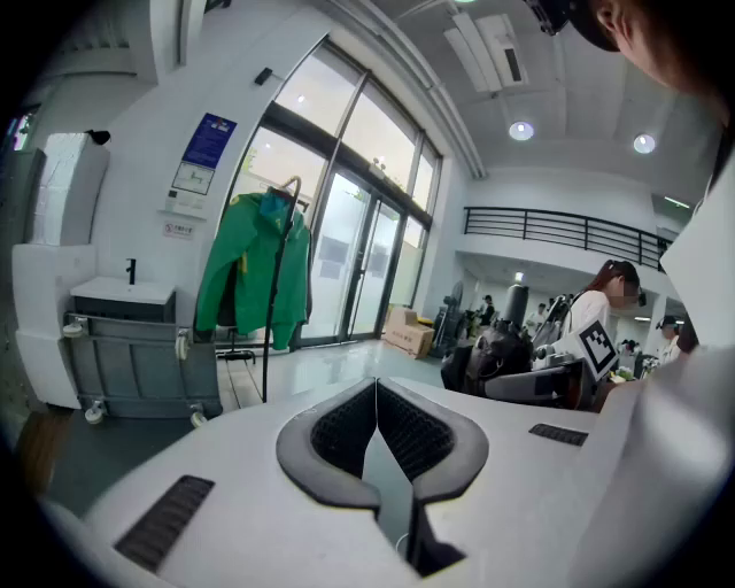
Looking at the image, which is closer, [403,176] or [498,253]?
[403,176]

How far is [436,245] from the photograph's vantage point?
11.589 feet

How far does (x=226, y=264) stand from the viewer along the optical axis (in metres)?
0.566

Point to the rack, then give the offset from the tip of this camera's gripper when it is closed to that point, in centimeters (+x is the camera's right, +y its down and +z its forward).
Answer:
(273,287), offset (-42.5, -7.9, 58.0)

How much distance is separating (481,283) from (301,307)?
5.575 meters

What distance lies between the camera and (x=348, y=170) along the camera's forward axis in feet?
6.676

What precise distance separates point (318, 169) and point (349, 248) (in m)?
1.131

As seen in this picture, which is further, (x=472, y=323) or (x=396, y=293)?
(x=472, y=323)

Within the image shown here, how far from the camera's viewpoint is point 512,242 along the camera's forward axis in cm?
336.1

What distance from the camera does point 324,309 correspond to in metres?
2.344

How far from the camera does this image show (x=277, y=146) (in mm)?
1460

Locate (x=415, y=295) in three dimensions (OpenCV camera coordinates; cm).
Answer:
(97.8, 4.5, 375.4)

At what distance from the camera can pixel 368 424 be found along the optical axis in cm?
9.0

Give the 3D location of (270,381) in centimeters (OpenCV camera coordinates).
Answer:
(-95.5, 84.2, 141.5)

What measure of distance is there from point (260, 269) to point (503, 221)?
5.052 meters

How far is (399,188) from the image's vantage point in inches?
106.26

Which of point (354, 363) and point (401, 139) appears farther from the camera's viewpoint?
point (401, 139)

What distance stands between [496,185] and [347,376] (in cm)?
561.7
